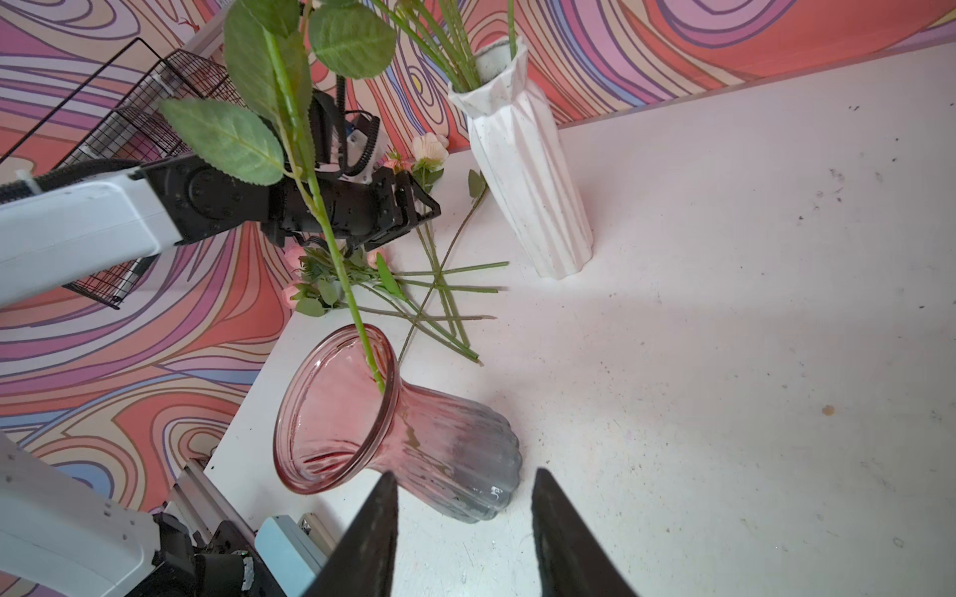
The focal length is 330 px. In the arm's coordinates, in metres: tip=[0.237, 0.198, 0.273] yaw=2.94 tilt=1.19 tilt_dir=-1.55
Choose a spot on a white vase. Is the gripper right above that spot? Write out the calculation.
White vase: at (513, 129)
Spot straight below the gripper: (608, 543)
Offset right in the image ≈ 0.027 m, after correcting for the viewing angle (in raw pixels, the point is left of the landing spot)
Offset up in the image ≈ 0.256 m
Image right, in the arm's axes = (cos(yaw), sin(yaw)) = (cos(2.94), sin(2.94)) = (-0.980, 0.200)
Image up, in the arm's axes = (-sin(yaw), cos(yaw)) = (-0.200, -0.980)
Move = offset right × image right + offset up × image up = 0.027 × (-0.980, 0.200) + 0.256 × (-0.200, -0.980) = (-0.078, -0.245) m
Target = tip + move = (0.237, 0.198) + (-0.078, -0.245) = (0.159, -0.047) m
Length of the move = √((-0.078)² + (-0.245)²) = 0.257 m
Lined up (within 0.02 m)? 0.257 ≥ 0.02, so no
